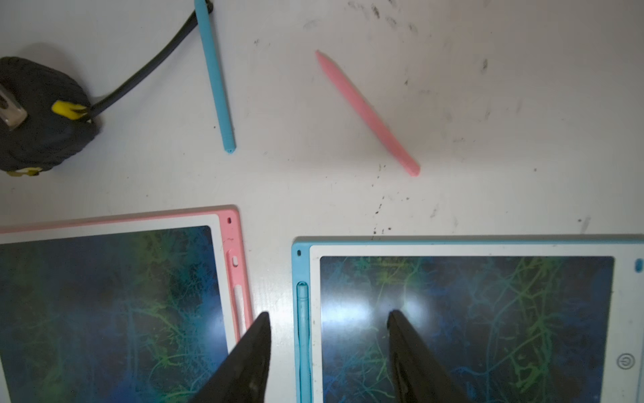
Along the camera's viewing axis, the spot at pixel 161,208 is 19.7 cm out.
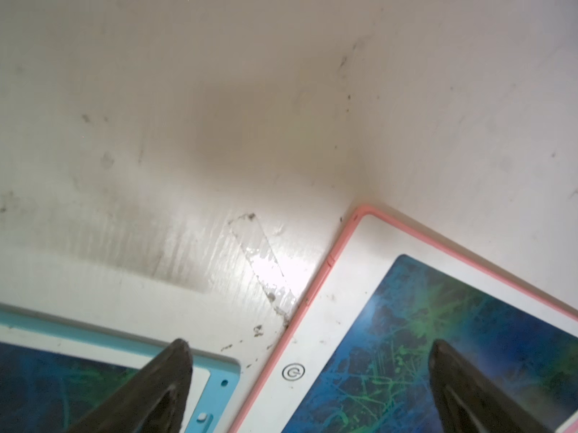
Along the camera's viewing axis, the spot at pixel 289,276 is 11.9 cm out.
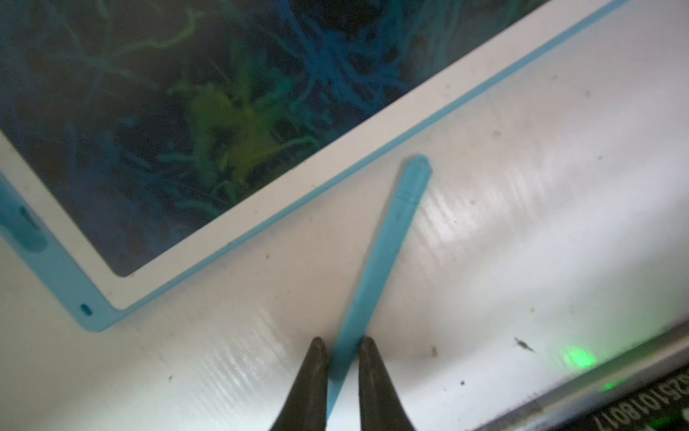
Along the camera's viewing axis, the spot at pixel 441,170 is 7.7 cm out.
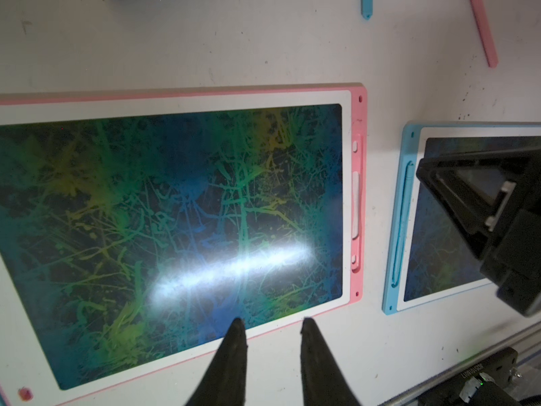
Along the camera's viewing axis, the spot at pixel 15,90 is 12.3 cm out.
